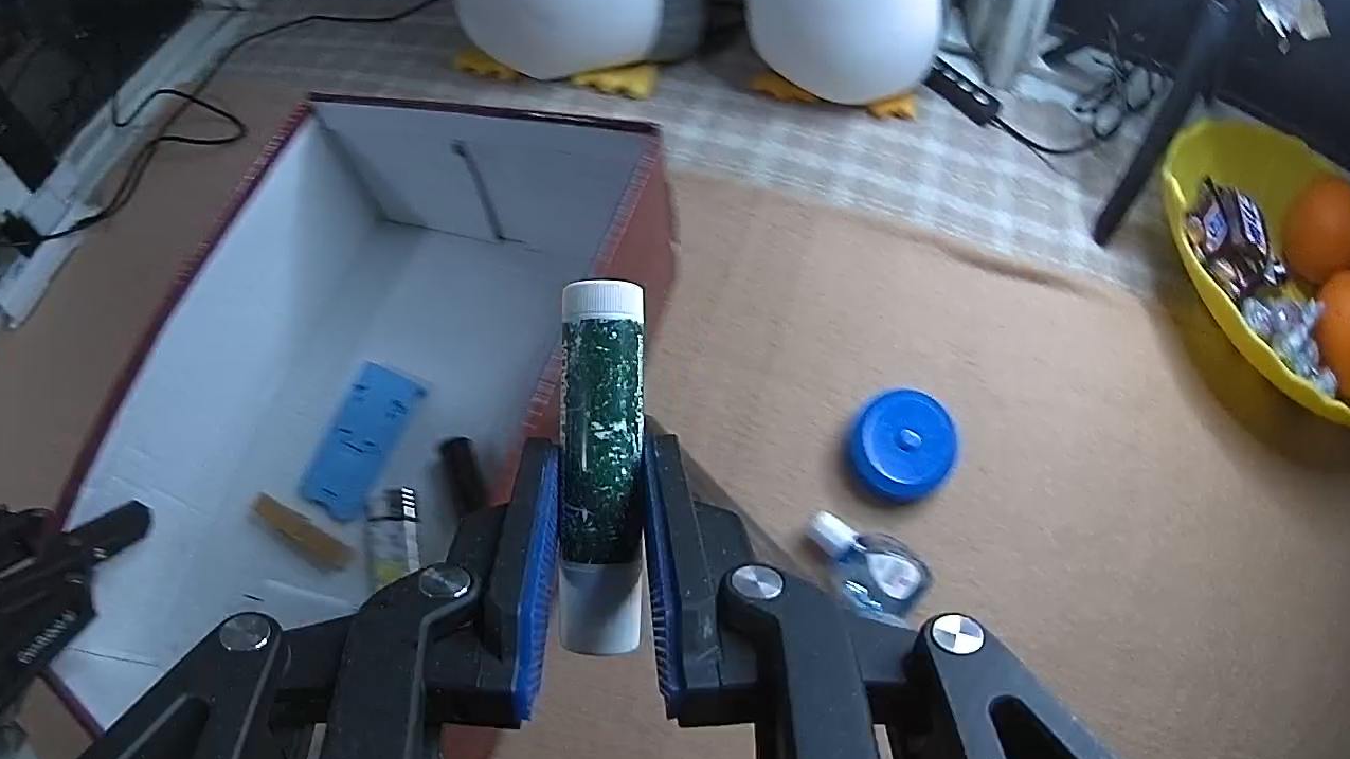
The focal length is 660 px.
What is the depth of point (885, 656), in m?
0.063
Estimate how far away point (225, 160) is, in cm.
45.8
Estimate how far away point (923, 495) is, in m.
0.247
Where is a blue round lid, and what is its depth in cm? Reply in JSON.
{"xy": [904, 443], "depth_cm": 25.0}
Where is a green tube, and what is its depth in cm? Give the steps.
Pixel: (598, 309)
Edge pixels: (560, 466), (639, 467)
Size in pixels = √((639 - 560)² + (467 - 466)²) = 79 px
Physical size ≈ 1.3 cm
Distance from the camera = focal length × physical size / size in pixels = 660 × 1.3 / 79 = 10.9 cm
